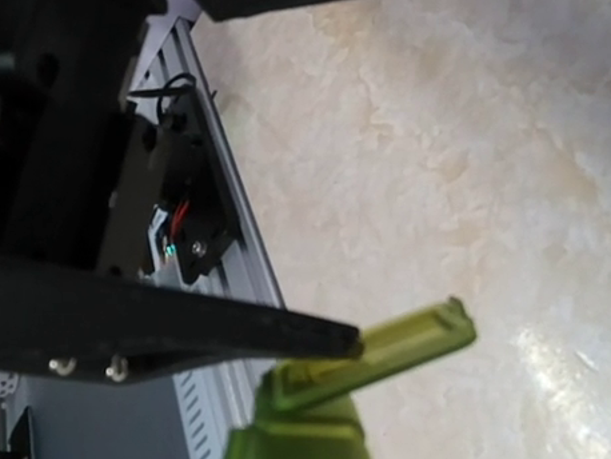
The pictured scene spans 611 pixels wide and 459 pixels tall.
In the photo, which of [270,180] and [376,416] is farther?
[270,180]

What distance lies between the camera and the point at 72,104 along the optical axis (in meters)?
0.158

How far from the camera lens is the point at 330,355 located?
124 mm

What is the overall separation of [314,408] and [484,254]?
20.7 cm

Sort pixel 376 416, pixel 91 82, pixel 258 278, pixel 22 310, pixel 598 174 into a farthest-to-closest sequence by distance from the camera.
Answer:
pixel 258 278
pixel 376 416
pixel 598 174
pixel 91 82
pixel 22 310

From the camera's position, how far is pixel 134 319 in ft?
0.397

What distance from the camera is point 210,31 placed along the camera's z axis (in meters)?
0.625

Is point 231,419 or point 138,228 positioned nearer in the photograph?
point 138,228

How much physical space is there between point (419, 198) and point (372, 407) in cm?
11.1

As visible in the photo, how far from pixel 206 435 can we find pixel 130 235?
1.005 ft

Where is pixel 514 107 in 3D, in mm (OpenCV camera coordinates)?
(100, -59, 318)

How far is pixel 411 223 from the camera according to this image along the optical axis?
0.353m

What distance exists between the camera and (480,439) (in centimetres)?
28.5

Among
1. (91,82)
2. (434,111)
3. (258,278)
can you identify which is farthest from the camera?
(258,278)

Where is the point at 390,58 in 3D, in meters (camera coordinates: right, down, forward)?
(0.051, -0.103, 0.402)

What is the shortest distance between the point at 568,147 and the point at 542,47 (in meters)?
0.057

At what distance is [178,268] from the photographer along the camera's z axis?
54.5 centimetres

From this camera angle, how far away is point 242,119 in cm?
52.8

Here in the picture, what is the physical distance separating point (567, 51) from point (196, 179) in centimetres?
31.8

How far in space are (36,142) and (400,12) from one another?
302 millimetres

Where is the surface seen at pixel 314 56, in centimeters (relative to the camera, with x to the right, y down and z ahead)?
(0.6, -12.0, 46.8)

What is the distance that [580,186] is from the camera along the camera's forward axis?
0.278m

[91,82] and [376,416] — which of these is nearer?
[91,82]
